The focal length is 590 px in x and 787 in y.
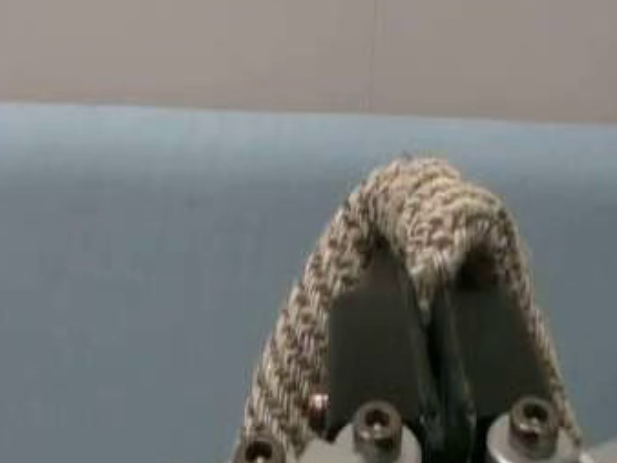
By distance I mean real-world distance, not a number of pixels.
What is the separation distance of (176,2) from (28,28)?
0.159 m

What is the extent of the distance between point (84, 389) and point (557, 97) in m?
0.565

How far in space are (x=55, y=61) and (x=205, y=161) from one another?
0.242 meters

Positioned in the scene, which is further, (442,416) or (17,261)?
(17,261)

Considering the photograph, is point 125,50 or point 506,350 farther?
point 125,50

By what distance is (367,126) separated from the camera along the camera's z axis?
556 millimetres

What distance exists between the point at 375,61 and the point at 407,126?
0.130m

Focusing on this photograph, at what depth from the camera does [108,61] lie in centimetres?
67.4

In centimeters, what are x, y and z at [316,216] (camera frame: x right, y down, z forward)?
(0.9, -1.0, 54.2)

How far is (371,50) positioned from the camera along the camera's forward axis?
26.37 inches

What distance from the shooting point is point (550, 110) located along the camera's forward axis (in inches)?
26.80

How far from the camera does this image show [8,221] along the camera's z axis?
0.554 meters

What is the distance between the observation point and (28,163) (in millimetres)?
554

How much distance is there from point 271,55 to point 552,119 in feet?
1.086

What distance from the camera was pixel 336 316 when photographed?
120mm

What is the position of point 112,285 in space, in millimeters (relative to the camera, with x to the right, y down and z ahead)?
(-180, 38, 559)

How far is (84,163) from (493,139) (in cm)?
37.8

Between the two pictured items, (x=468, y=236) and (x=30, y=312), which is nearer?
(x=468, y=236)

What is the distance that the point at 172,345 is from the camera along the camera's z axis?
1.860ft

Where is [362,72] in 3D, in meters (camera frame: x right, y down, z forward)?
(0.062, -0.134, 0.674)

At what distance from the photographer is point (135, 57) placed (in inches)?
26.51
